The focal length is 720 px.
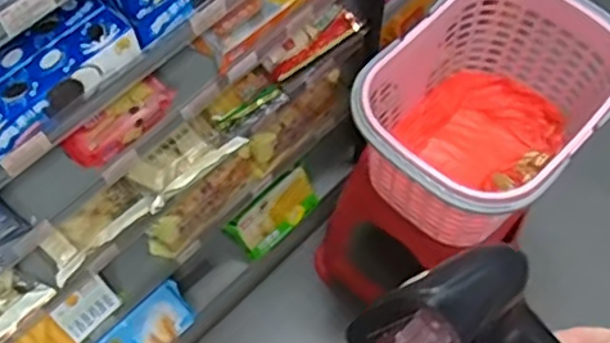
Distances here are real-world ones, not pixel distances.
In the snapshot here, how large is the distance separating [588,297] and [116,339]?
3.406ft

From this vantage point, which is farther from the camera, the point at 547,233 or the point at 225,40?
the point at 547,233

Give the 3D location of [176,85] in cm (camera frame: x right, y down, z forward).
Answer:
(-17.9, -12.0, 100.3)

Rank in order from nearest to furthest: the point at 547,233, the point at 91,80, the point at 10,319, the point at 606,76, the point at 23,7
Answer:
the point at 23,7, the point at 91,80, the point at 10,319, the point at 606,76, the point at 547,233

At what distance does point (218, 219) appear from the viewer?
1.31 meters

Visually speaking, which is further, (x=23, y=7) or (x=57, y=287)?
(x=57, y=287)

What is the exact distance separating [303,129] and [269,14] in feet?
1.08

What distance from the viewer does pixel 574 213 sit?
1615 millimetres

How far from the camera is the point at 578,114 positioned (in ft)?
4.06

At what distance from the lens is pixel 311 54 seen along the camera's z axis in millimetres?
1207

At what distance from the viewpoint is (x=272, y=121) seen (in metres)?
1.27

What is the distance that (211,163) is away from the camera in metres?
1.09

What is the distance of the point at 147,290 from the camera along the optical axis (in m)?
1.27

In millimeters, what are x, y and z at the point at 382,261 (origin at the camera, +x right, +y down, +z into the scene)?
(163, 190, 1510)

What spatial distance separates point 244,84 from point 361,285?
22.93 inches

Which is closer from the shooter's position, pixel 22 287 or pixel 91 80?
pixel 91 80

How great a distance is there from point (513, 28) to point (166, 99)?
61.9cm

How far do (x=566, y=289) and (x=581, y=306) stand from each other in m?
0.05

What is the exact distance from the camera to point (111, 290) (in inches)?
48.01

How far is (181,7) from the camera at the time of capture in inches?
33.71

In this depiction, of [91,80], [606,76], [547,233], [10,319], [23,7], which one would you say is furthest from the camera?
[547,233]

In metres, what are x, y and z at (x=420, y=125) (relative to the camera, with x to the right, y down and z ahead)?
(0.208, -0.083, 1.300)

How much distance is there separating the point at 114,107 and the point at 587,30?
0.73 metres
